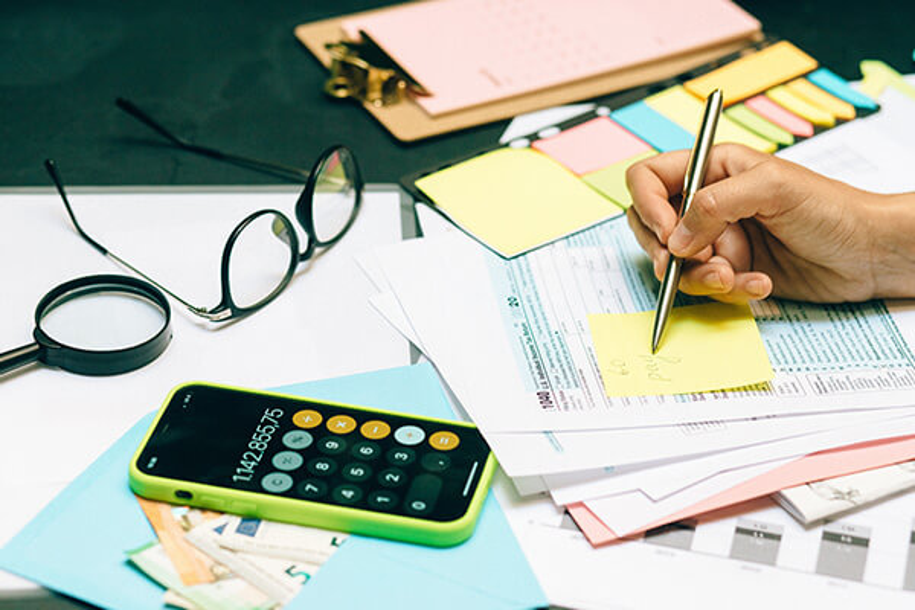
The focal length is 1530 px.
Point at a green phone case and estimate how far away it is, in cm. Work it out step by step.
Location: (311, 508)
Edges: (131, 468), (476, 517)
Span in the image = √((476 − 131)² + (517 − 468)²) = 348 px
Actual span ≈ 13.7 cm
Depth = focal length × actual span / span in the image = 1530 × 13.7 / 348 = 60.2 cm
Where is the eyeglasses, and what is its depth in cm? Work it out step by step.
Location: (264, 231)
Edges: (115, 261), (359, 206)
Span in the image = √((359 − 115)² + (261 − 206)²) = 250 px
Actual span ≈ 11.9 cm
Depth = focal length × actual span / span in the image = 1530 × 11.9 / 250 = 72.8 cm
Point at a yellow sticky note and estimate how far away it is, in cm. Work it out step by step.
Location: (516, 199)
Edges: (417, 186), (621, 212)
Span in the image = √((621 − 417)² + (212 − 186)²) = 206 px
Actual span ≈ 10.5 cm
Depth = focal length × actual span / span in the image = 1530 × 10.5 / 206 = 78.0 cm
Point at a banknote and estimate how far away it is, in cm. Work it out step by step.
Location: (279, 539)
Edges: (217, 532), (339, 546)
Span in the image = √((339 − 217)² + (546 − 532)²) = 123 px
Actual span ≈ 4.8 cm
Depth = focal length × actual span / span in the image = 1530 × 4.8 / 123 = 59.7 cm
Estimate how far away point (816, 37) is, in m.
0.95
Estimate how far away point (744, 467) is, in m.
0.64
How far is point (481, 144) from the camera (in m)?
0.84
